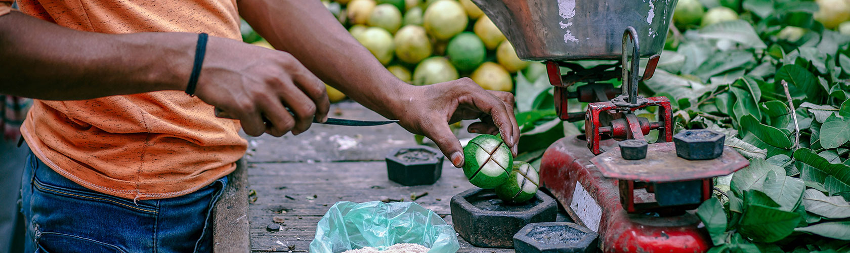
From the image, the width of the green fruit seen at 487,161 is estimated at 5.1 cm.
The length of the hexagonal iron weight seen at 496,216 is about 10.6 cm.
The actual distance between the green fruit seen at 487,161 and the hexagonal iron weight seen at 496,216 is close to 5.9 cm.
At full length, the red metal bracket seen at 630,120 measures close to 8.5 cm.
